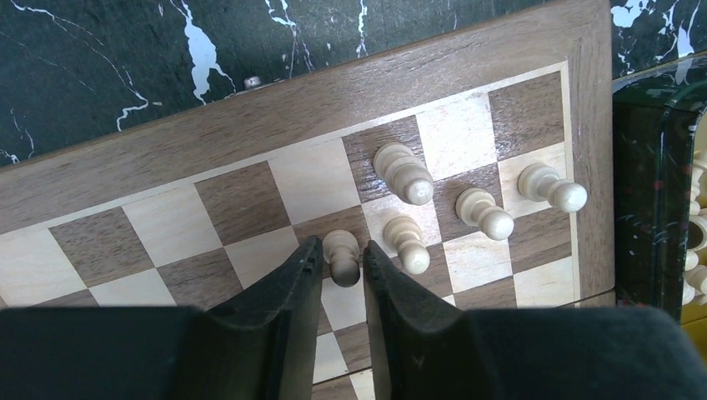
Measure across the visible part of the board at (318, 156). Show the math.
Physical size ≈ 23.5 cm
Edges: (34, 161), (610, 152)
Size in pixels = √((610 - 34)² + (161 - 152)²) = 576 px
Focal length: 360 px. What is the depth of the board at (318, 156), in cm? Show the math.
Depth = focal length · physical size / size in pixels = 360 · 23.5 / 576 = 14.7 cm
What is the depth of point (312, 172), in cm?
14.6
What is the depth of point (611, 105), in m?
0.150
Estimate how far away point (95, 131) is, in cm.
15.4
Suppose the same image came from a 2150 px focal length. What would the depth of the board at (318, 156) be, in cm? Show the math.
Depth = focal length · physical size / size in pixels = 2150 · 23.5 / 576 = 87.7 cm
